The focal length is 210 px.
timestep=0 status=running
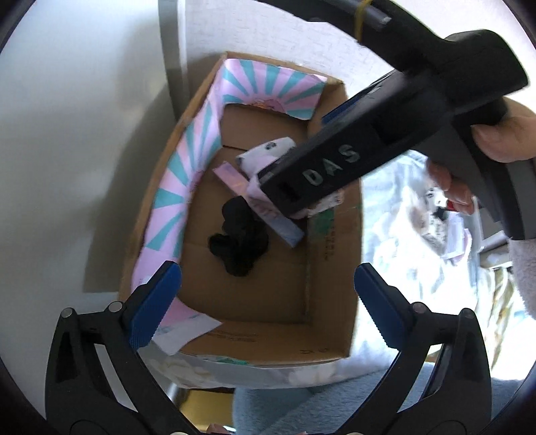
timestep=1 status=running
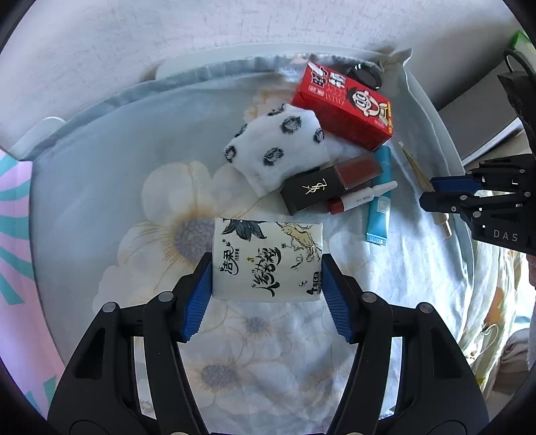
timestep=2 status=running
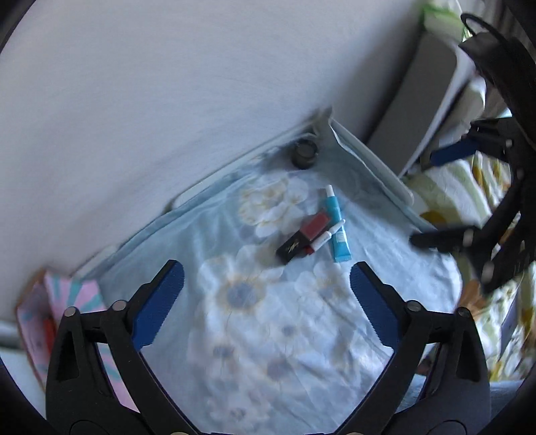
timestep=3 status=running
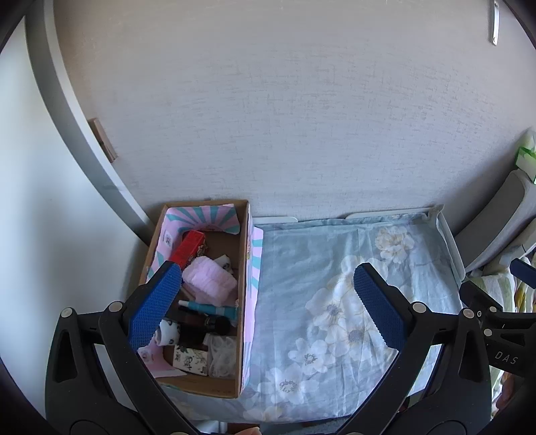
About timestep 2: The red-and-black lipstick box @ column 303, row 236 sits 278 mm from the camera.
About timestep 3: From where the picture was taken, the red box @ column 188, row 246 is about 387 mm away.
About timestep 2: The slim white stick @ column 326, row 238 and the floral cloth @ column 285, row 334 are 146 mm apart.
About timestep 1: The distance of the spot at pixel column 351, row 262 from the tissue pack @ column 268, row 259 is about 114 mm.
